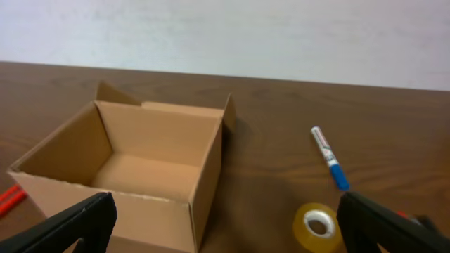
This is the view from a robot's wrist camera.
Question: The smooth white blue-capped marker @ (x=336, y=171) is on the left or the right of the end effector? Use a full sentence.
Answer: Measured against the claw, the smooth white blue-capped marker @ (x=336, y=171) lies right.

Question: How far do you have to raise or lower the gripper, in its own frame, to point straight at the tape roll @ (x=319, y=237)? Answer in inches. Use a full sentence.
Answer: In the gripper's frame, the vertical correction needed to align with the tape roll @ (x=319, y=237) is 6.0 in down.

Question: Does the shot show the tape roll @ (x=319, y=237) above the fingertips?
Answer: No.

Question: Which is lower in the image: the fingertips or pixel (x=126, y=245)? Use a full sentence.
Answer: Pixel (x=126, y=245) is lower in the image.

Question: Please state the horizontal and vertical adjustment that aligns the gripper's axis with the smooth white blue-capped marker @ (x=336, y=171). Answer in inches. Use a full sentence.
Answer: The alignment correction needed for the smooth white blue-capped marker @ (x=336, y=171) in the gripper frame is 6.6 in right and 5.2 in down.

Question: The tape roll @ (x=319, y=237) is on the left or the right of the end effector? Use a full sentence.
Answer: Measured against the claw, the tape roll @ (x=319, y=237) lies right.

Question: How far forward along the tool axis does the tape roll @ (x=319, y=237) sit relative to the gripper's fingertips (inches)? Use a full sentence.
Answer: Depth-wise, along the approach, the tape roll @ (x=319, y=237) lies in front of the fingers by 4.3 in.

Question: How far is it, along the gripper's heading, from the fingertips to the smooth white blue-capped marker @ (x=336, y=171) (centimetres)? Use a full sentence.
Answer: Along the gripper's pointing direction, the smooth white blue-capped marker @ (x=336, y=171) lies ahead of the fingertips by 21.0 cm.

